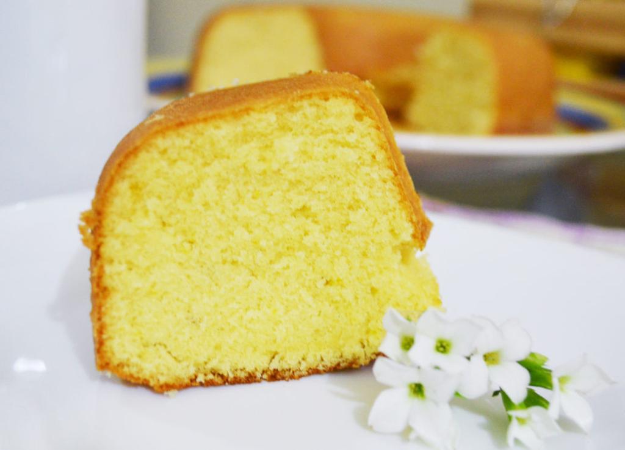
**Question:** Need depth of the flower petal at pixel <394, 373> from the camera. Answer in centimetres.
**Answer:** 20.5 cm

**Question:** Please report the distance between the lens and the slice of yellow cake at pixel <254, 235>. Answer in centimetres.
**Answer:** 22.7 cm

**Question:** Find the real distance, not the image one, between the flower petal at pixel <394, 373> and the slice of yellow cake at pixel <254, 235>. Answer in centimetres.
**Answer:** 4.9 cm

